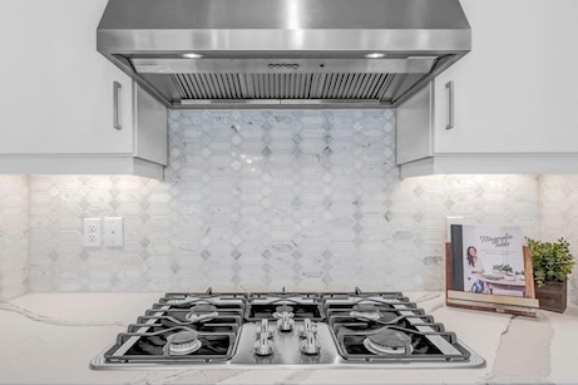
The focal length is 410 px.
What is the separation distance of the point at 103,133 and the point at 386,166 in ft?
3.46

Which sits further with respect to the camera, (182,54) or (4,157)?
(4,157)

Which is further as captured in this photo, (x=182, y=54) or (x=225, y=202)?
(x=225, y=202)

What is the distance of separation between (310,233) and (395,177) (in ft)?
1.35

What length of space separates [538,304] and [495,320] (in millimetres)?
166

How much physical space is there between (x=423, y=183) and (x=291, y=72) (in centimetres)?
77

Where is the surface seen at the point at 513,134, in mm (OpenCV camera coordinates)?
(692, -177, 1293)

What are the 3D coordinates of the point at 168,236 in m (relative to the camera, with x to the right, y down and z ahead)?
(-0.49, 0.18, 1.65)

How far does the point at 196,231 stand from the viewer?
166 cm

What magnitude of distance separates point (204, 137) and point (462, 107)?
95cm

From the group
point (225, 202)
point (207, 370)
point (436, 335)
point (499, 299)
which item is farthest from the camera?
point (225, 202)

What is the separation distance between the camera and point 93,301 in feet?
4.97

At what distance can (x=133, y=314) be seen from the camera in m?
1.38

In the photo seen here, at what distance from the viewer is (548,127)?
130cm

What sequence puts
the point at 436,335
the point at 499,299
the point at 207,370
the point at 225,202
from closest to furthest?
the point at 207,370, the point at 436,335, the point at 499,299, the point at 225,202

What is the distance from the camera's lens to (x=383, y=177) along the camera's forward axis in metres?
1.67

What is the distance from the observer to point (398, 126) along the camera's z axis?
1.64 meters

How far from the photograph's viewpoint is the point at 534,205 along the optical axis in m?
1.68

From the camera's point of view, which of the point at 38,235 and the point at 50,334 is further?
the point at 38,235

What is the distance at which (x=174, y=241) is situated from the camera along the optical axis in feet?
5.41

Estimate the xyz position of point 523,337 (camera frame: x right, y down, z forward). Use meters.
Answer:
(0.66, 0.41, 1.16)

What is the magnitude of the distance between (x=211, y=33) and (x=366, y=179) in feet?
2.89

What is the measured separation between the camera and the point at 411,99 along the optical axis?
148 centimetres
